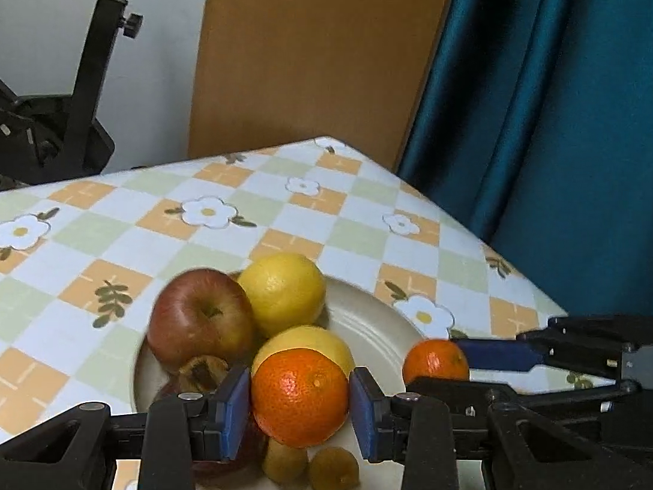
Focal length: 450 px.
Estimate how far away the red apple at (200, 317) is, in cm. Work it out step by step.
Real span ≈ 6.0 cm
Edge pixels: (149, 324), (252, 312)
Span in pixels = √((252 - 149)² + (324 - 312)²) = 104 px
Distance = focal length × real span / span in pixels = 450 × 6.0 / 104 = 26.0 cm
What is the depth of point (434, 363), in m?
0.219
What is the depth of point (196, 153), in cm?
64.1
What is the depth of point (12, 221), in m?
0.362
